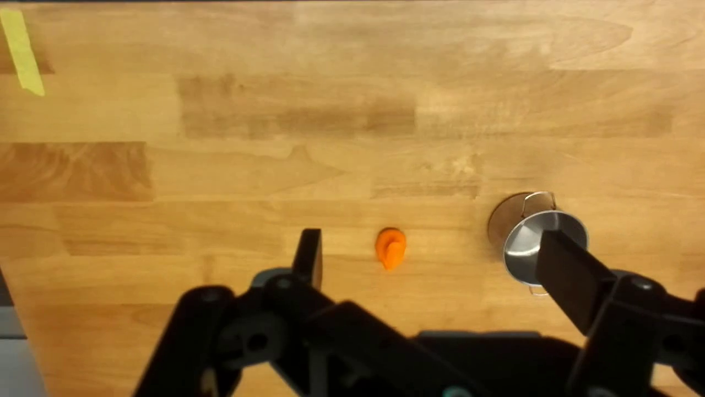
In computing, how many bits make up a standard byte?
Eight bits
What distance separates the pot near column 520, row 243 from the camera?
roughly 0.518 metres
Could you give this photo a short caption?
Robot gripper above a wooden tabletop
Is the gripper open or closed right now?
The gripper is open, with its two fingers spread wide apart.
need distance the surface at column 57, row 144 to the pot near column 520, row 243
roughly 0.586 metres
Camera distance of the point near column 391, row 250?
roughly 0.487 metres
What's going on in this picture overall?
A black gripper reaches over a light wooden surface, seen from above. A small orange object sits near the middle, with a shiny metal pot to its right. A strip of yellow tape is stuck near the top left corner.
